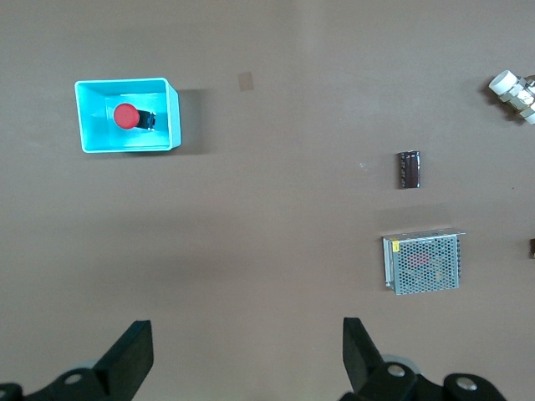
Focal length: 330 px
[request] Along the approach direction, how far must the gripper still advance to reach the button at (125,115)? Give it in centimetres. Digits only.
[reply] 34
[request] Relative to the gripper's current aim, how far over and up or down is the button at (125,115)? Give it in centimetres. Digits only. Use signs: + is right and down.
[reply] [-21, -17]
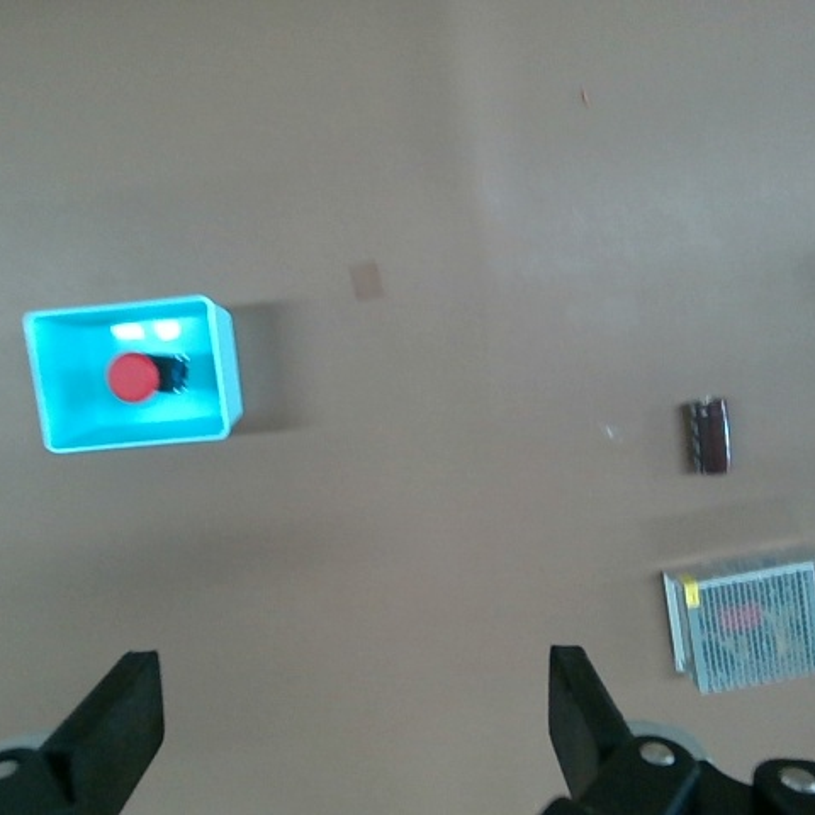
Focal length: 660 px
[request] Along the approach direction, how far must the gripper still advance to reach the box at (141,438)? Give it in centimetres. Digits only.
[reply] 35
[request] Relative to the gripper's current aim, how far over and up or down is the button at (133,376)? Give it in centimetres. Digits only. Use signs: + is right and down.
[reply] [-19, -6]
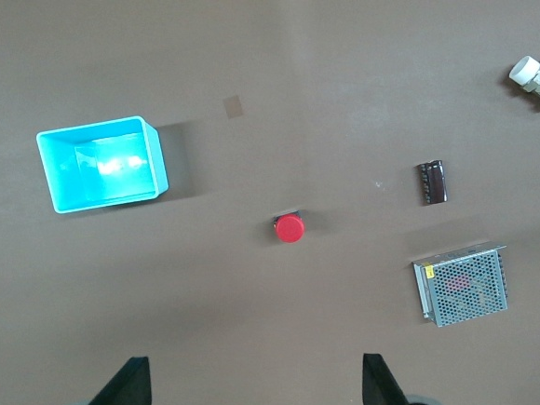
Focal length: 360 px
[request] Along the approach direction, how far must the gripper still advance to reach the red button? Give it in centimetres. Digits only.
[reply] 33
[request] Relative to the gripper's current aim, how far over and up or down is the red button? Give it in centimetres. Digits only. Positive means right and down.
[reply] [2, -3]
